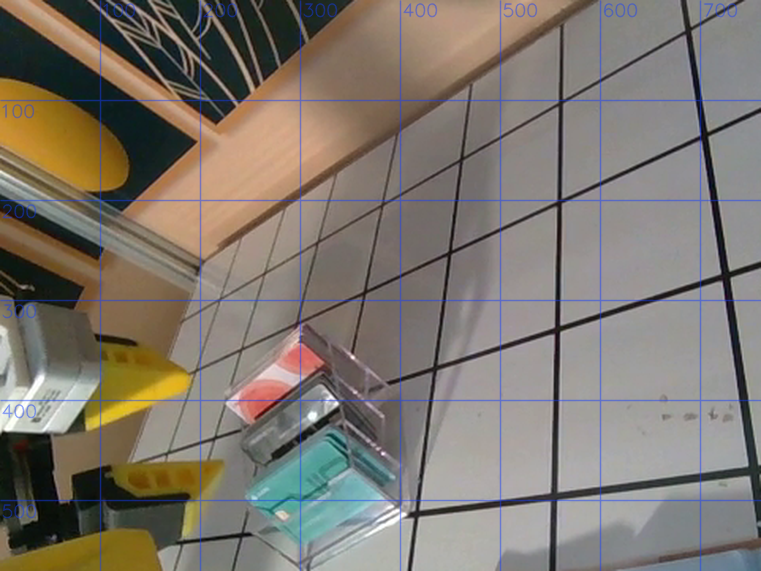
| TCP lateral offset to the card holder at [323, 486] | left 8 centimetres |
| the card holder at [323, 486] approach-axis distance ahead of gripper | 24 centimetres |
